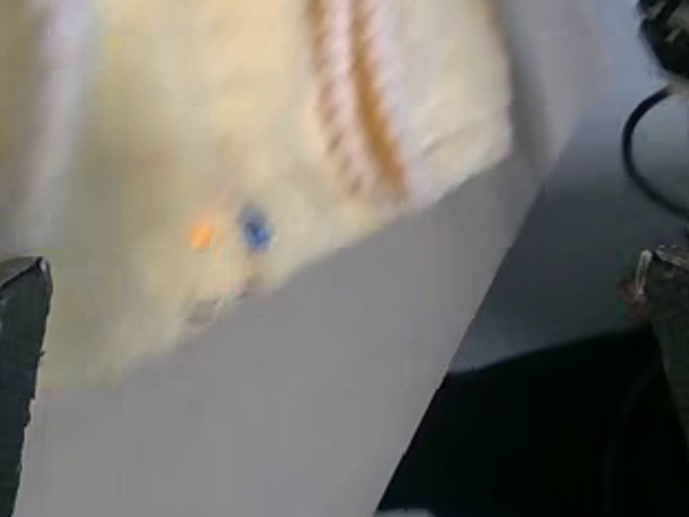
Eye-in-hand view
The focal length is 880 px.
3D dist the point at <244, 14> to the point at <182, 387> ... 0.091 m.
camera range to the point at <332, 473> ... 0.246 m.
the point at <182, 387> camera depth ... 0.185 m.
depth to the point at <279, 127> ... 0.219 m.
